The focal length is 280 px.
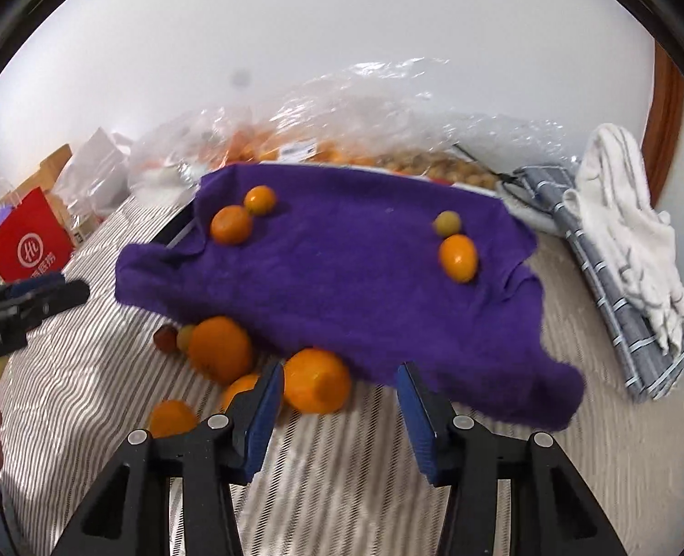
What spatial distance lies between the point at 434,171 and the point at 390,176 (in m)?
0.084

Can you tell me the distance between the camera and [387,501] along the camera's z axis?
0.378 ft

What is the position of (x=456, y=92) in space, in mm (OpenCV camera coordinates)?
(145, -240, 281)

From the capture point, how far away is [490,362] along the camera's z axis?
0.443 feet

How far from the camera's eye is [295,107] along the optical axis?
1.191ft

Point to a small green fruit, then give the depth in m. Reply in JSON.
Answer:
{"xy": [447, 222], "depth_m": 0.247}

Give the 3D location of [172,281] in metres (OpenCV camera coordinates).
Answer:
(-0.148, 0.001, 0.213)

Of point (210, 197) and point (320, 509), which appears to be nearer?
point (320, 509)

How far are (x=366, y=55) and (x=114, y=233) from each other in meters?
0.445

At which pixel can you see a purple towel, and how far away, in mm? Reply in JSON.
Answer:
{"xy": [344, 277], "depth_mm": 225}

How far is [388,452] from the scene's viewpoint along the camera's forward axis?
13.6 cm

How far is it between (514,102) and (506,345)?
35.0cm

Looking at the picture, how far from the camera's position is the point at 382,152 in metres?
0.338

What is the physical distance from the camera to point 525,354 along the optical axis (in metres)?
0.140

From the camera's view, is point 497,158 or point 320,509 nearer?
point 320,509

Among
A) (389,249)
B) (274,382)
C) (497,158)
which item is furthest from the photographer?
(497,158)

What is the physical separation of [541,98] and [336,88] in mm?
317

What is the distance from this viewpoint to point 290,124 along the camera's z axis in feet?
1.173

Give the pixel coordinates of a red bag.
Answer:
[29, 250]

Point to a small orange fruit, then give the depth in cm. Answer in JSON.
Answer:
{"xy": [458, 259], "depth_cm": 20.8}

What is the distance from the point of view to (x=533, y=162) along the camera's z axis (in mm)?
295
